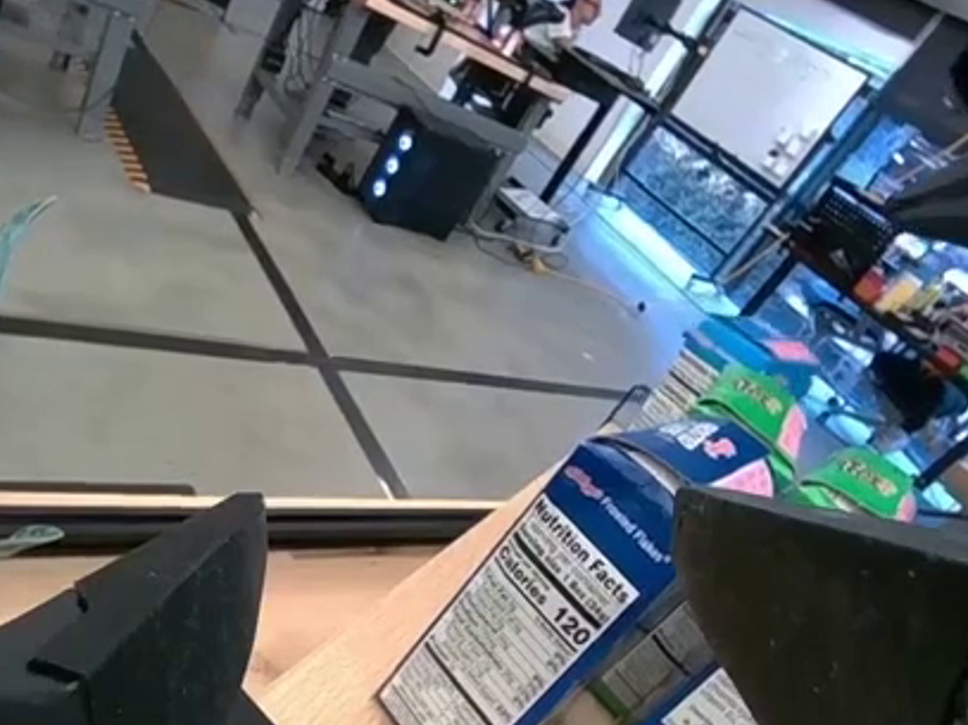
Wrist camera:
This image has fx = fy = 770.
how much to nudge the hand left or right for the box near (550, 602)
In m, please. 0.032 meters right
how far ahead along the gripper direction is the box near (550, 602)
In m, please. roughly 0.083 meters
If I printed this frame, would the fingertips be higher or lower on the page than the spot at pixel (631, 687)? higher
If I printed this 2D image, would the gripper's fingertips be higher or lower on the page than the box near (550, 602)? higher
